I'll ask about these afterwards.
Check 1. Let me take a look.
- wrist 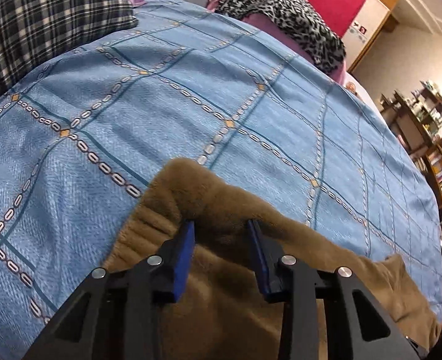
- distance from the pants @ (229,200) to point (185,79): 18.1 cm
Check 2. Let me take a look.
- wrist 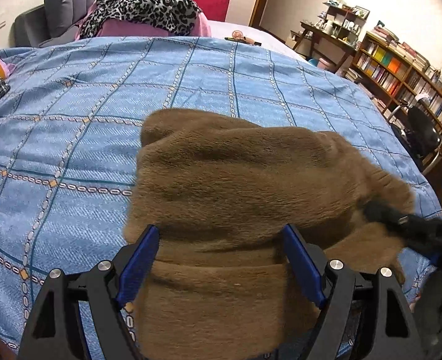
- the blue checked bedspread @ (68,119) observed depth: 24.4 cm
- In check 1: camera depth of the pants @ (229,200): 11.6 cm
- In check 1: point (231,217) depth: 11.2 cm
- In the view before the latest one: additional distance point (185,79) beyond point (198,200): 10.7 cm
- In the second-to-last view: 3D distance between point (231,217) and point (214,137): 10.6 cm
